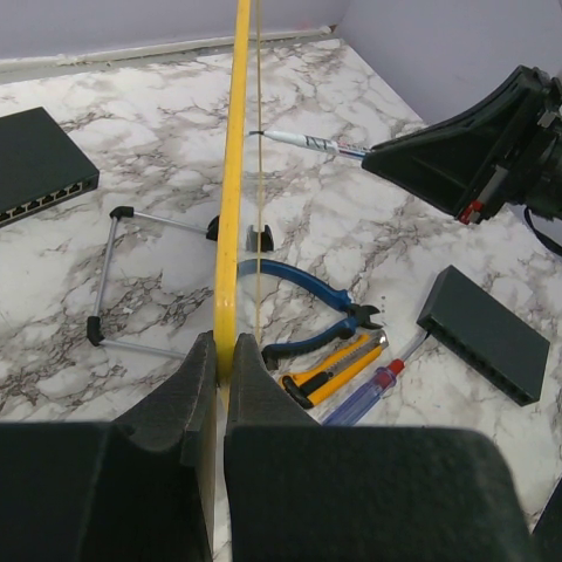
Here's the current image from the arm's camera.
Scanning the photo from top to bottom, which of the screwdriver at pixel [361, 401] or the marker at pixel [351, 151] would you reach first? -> the marker
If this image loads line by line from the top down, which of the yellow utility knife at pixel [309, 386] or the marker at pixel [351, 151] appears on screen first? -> the marker
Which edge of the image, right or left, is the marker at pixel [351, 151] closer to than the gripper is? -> right
